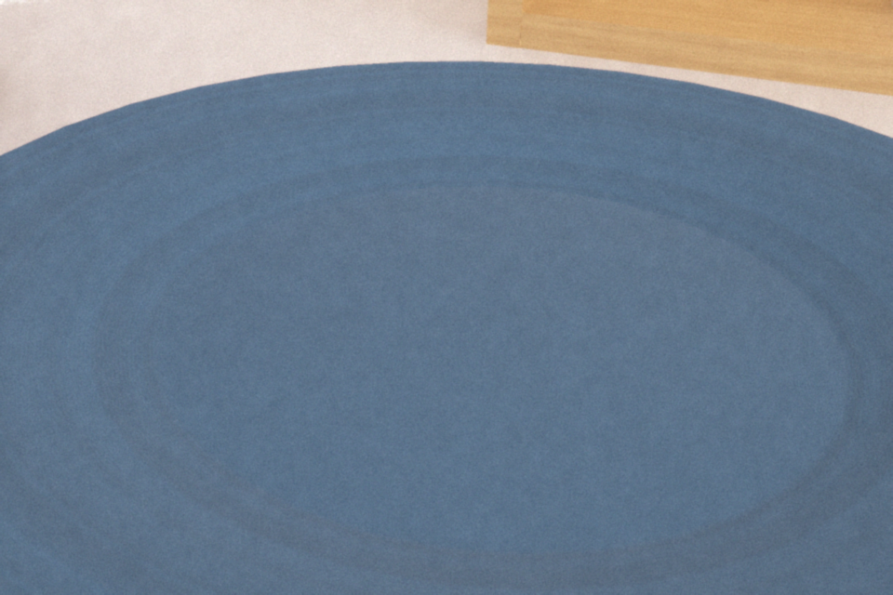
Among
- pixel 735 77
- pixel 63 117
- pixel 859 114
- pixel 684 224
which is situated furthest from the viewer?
pixel 735 77

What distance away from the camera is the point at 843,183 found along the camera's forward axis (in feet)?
0.86

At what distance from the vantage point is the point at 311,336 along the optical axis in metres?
0.22

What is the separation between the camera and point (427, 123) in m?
0.30

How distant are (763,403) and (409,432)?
66 millimetres

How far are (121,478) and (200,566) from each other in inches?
1.09

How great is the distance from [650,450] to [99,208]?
0.14 meters

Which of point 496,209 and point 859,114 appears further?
point 859,114

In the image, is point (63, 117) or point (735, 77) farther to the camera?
point (735, 77)

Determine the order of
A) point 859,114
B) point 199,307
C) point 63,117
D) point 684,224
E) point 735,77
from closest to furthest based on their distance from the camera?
point 199,307
point 684,224
point 63,117
point 859,114
point 735,77

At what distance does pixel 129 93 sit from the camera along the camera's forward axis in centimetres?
35.2

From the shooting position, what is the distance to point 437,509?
6.73 inches

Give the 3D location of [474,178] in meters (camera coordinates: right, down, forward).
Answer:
(0.008, -0.032, 0.285)

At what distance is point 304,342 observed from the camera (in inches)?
8.40

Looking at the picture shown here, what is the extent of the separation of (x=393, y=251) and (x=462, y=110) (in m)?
0.07

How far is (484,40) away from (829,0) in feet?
0.46

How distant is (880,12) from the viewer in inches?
16.35

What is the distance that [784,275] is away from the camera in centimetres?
24.3

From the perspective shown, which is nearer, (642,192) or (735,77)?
(642,192)

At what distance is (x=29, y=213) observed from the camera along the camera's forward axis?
0.23m

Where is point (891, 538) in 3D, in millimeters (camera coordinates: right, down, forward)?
(65, 35, 157)

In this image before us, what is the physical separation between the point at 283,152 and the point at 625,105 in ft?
0.32

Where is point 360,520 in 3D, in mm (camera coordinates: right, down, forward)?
(-13, 35, 168)
